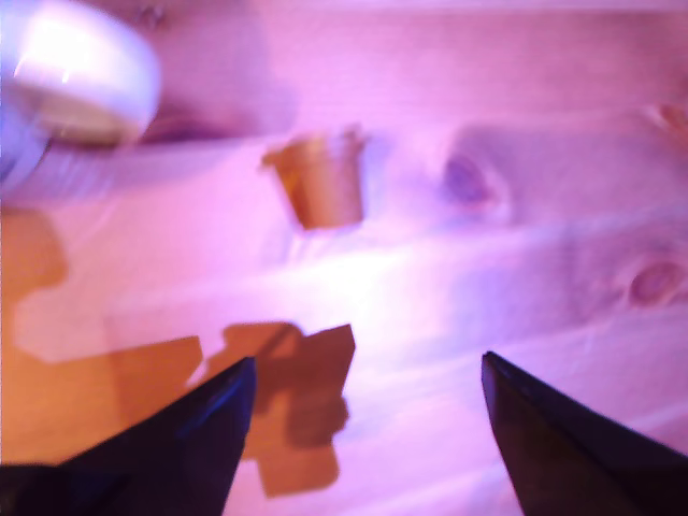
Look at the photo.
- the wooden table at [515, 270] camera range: 8.1 inches
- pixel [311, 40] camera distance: 7.2 inches
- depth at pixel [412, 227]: 7.6 inches
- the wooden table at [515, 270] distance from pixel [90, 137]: 6.6 inches
